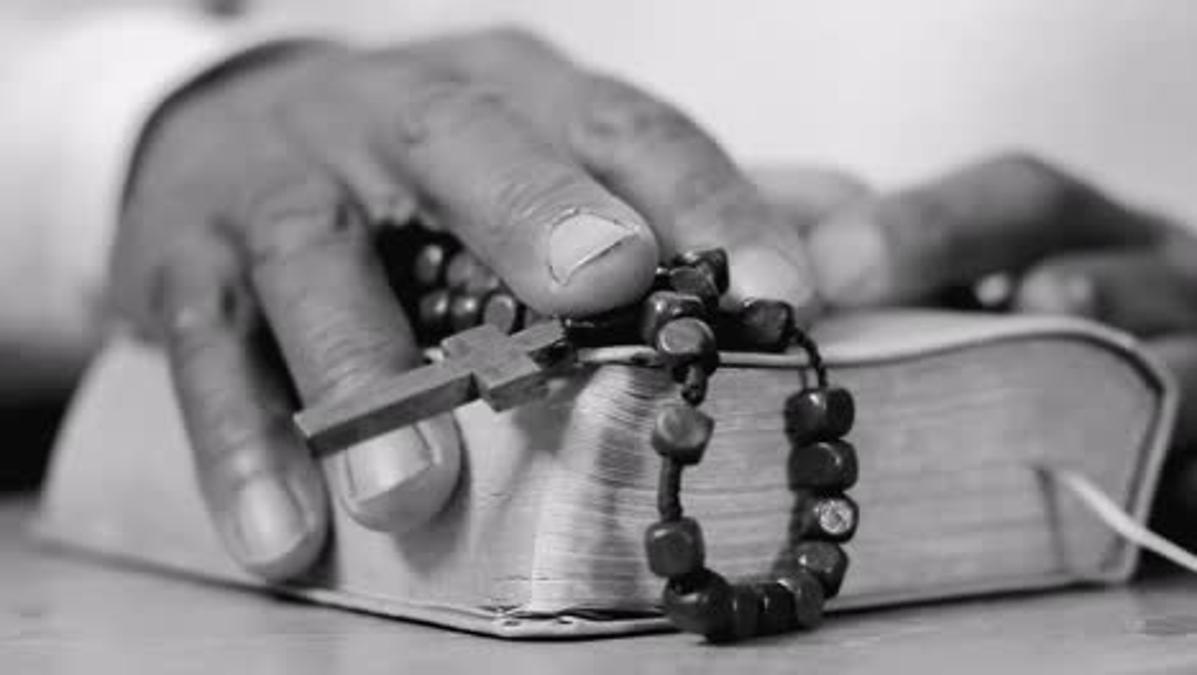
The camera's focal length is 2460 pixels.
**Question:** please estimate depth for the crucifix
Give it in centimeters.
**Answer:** 41.4

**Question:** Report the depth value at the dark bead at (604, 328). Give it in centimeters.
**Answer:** 42.1

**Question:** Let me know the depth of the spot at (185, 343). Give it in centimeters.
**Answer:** 51.8

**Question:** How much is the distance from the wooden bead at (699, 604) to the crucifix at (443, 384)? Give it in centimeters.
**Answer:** 5.7

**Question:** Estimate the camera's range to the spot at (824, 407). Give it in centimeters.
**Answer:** 42.8

